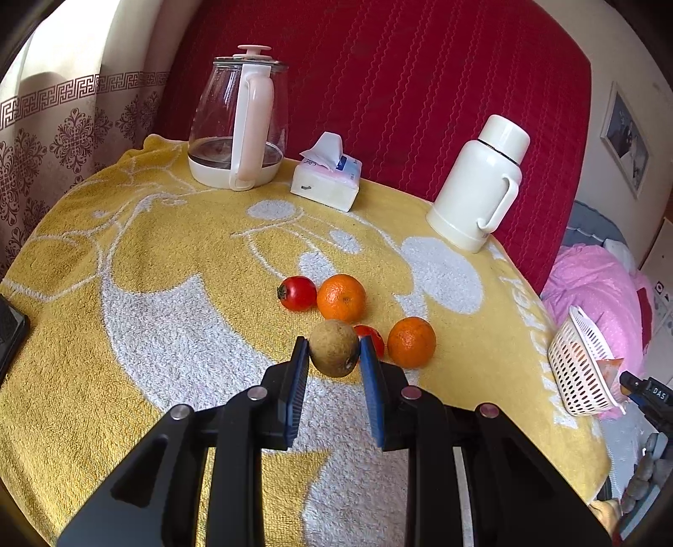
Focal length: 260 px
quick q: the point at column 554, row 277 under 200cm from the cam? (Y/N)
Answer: Y.
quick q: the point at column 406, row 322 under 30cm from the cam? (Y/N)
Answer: Y.
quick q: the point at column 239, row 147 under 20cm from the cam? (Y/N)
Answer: N.
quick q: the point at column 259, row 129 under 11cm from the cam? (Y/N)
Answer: N.
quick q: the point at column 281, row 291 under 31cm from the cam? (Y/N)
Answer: Y.
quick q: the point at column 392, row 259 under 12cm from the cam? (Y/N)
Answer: N.
